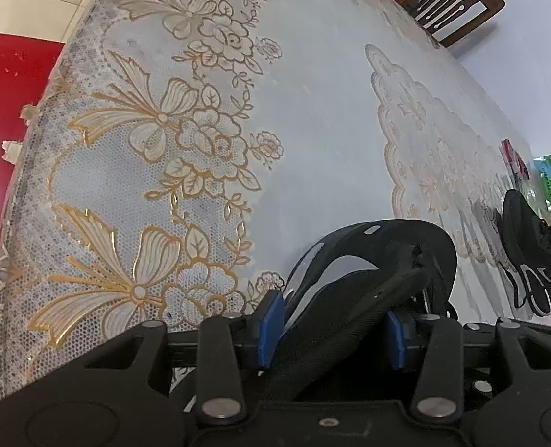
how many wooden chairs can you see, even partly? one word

One

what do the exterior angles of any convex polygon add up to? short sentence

They always add up to 360 degrees, taking one at each vertex.

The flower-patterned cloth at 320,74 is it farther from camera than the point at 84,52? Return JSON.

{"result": true}

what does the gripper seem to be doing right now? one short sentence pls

It seems to be grasping or moving a black object with grey markings on a table.

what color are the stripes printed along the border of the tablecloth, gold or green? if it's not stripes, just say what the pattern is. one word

Flowers

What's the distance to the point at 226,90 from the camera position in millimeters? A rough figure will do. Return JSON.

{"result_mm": 275}

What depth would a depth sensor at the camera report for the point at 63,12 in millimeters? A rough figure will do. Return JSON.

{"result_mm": 931}

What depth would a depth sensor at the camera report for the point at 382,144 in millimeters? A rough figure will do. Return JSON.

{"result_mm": 397}

